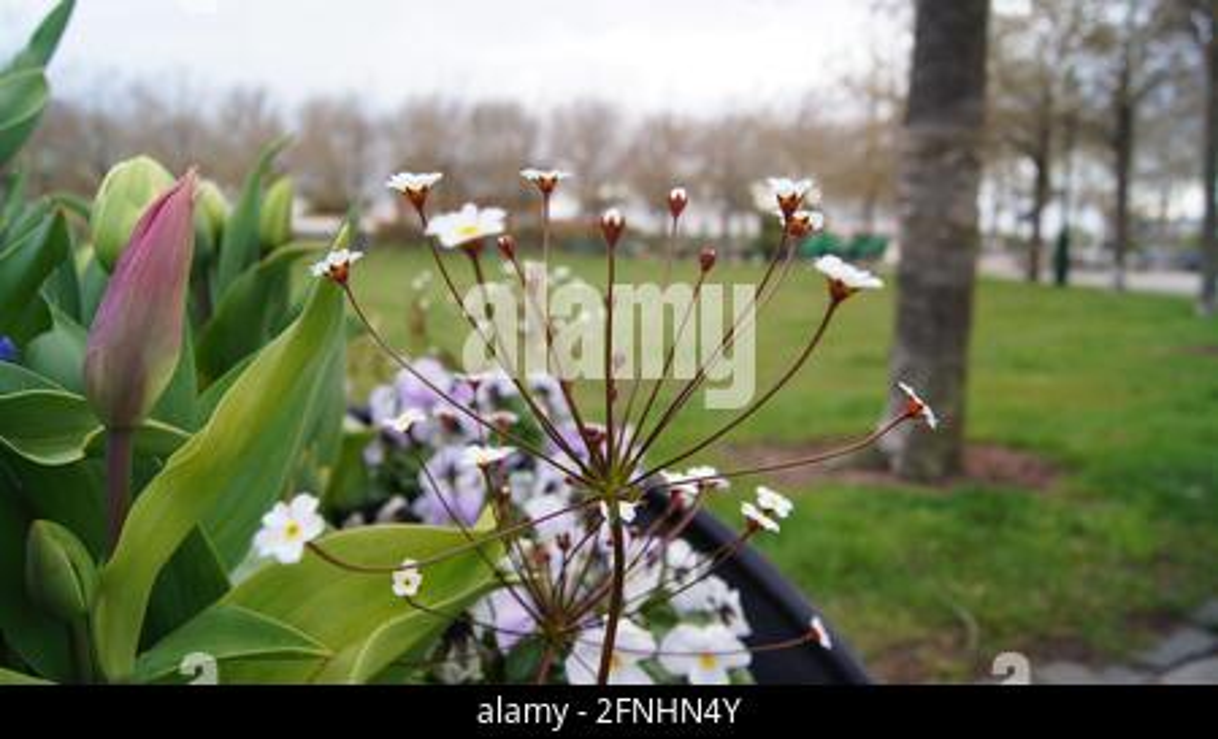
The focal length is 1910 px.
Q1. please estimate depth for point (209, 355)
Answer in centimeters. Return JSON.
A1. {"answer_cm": 63.3}

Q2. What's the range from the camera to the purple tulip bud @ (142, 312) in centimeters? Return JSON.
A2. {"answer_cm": 44.4}

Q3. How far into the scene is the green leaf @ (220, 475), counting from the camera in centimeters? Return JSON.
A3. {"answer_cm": 47.3}

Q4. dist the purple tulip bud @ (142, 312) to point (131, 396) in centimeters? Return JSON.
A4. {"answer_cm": 2.1}

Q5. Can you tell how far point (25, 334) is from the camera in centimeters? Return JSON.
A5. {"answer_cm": 53.2}

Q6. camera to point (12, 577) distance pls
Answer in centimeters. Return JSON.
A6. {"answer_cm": 49.7}

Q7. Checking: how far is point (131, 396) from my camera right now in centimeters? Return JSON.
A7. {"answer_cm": 45.1}

